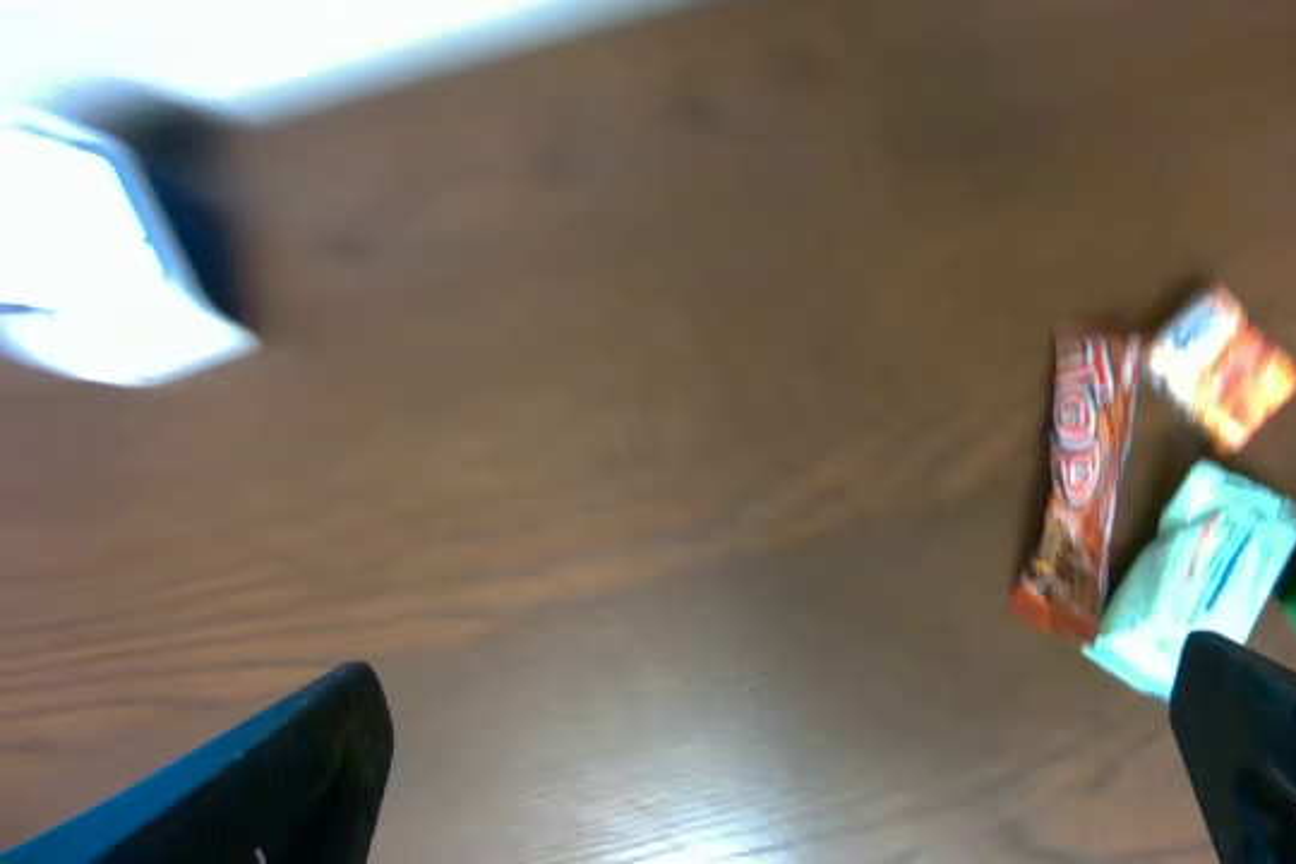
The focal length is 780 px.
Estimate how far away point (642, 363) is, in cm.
45.7
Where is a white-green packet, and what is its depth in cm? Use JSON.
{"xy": [1203, 577], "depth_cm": 40.0}
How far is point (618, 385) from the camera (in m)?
0.456
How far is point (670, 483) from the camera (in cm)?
44.9
